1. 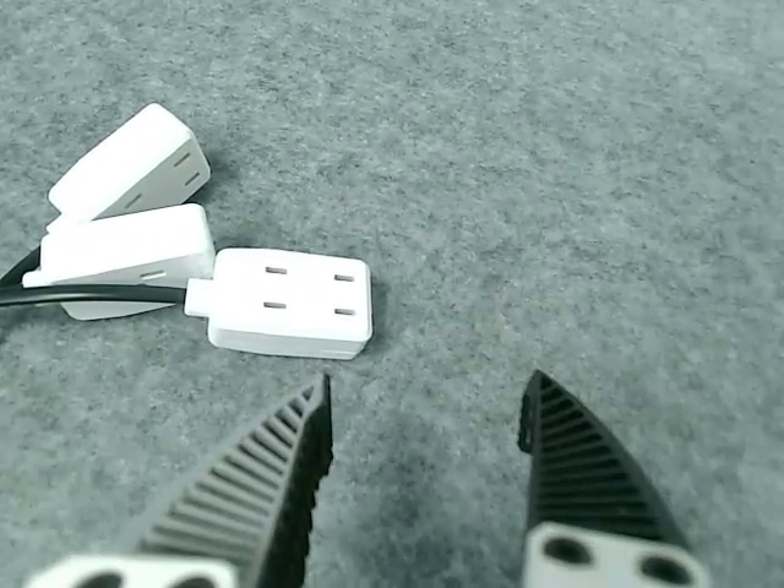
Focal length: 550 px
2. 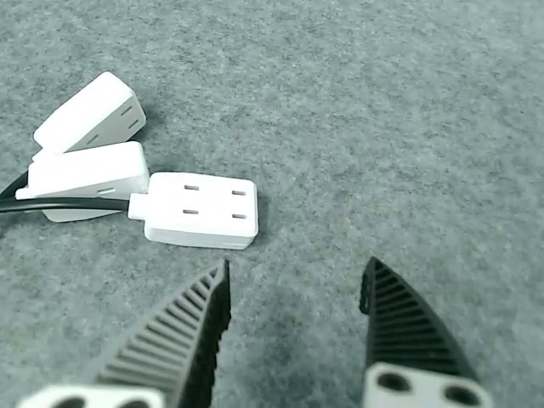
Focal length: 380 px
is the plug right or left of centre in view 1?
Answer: Left.
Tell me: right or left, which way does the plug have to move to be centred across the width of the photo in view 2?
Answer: Right.
